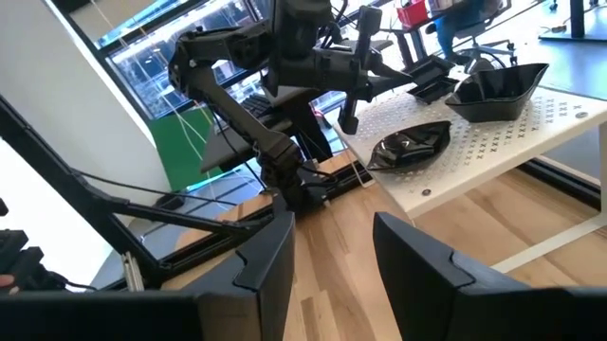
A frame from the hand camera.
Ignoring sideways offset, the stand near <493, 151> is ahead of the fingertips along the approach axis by 0.21 m.
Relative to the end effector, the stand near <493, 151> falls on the right.
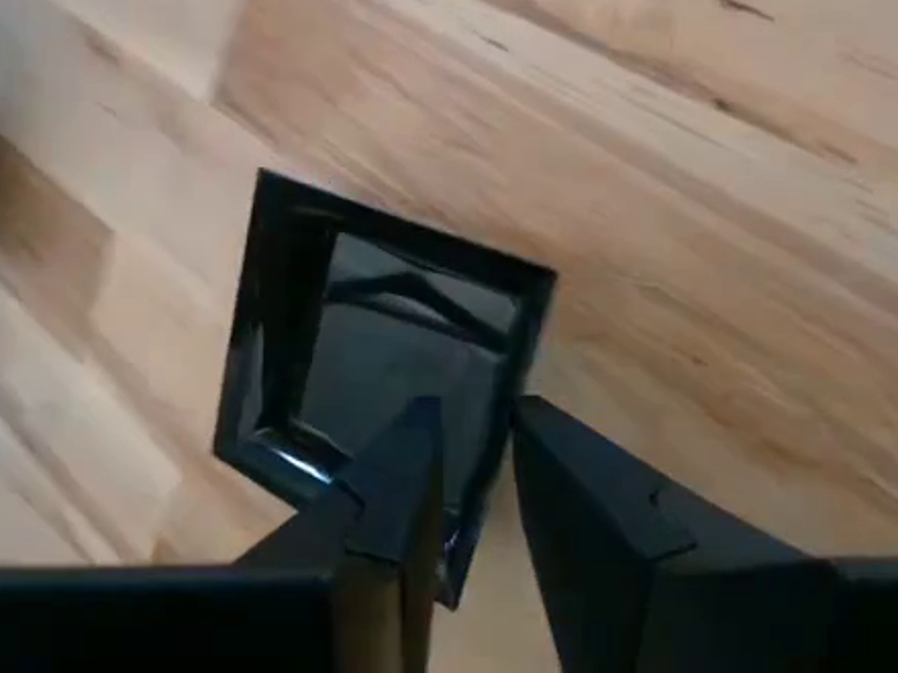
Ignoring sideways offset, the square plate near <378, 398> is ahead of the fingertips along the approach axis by 0.02 m.
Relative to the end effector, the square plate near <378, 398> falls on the left.
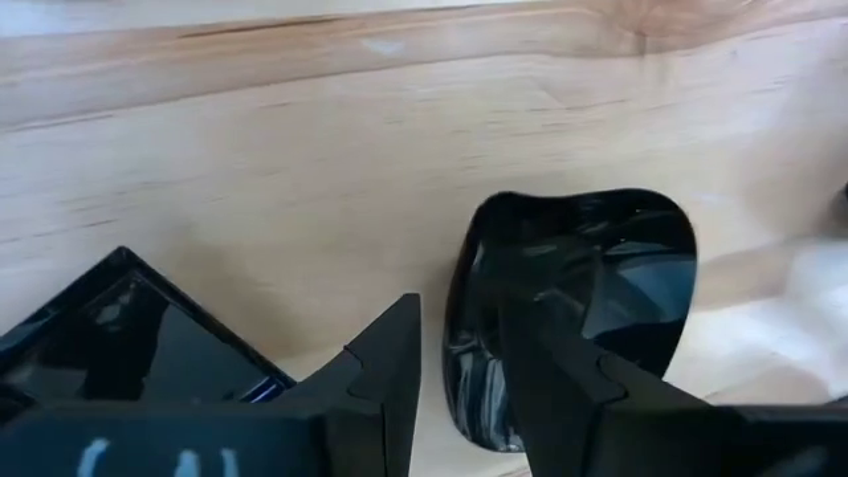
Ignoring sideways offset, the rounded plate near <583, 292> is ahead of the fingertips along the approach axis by 0.01 m.
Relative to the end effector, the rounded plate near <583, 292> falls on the right.
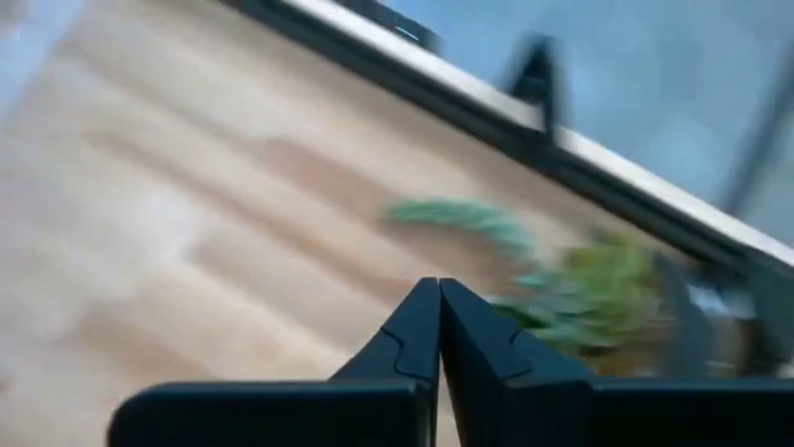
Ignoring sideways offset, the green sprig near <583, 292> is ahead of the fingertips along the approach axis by 0.11 m.
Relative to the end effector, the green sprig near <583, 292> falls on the right.
